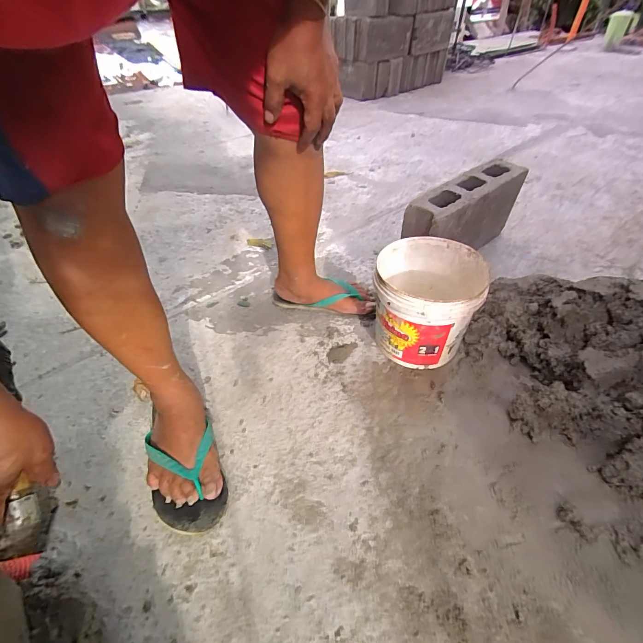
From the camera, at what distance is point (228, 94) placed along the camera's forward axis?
0.514 m

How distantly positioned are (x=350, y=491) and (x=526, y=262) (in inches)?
31.57

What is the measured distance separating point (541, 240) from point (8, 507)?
50.21 inches

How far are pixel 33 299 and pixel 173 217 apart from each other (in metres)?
0.462

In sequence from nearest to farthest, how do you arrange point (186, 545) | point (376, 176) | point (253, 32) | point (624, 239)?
point (253, 32) → point (186, 545) → point (624, 239) → point (376, 176)

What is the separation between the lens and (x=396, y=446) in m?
0.592

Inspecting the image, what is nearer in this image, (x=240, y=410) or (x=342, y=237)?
(x=240, y=410)

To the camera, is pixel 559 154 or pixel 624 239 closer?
pixel 624 239

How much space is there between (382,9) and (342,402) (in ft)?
8.197

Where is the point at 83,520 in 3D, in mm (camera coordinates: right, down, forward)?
(-347, 290, 519)

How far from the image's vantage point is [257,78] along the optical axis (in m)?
0.467

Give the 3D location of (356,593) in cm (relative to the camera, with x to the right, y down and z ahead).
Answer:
(4.5, 34.7, 45.4)

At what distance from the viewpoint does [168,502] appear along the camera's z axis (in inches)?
20.54

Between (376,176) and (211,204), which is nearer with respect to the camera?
(211,204)

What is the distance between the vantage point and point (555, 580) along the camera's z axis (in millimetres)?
456

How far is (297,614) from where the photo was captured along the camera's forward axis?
43.9 centimetres

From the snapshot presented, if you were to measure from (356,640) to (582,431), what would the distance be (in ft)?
1.566

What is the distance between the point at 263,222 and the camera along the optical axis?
1.175 metres

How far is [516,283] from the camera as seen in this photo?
78.1 cm

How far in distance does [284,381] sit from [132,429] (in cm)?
27.9

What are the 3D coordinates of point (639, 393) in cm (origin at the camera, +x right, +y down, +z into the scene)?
(50.9, 11.5, 57.1)

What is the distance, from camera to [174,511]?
511 millimetres

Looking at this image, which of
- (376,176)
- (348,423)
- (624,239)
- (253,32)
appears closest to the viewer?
(253,32)
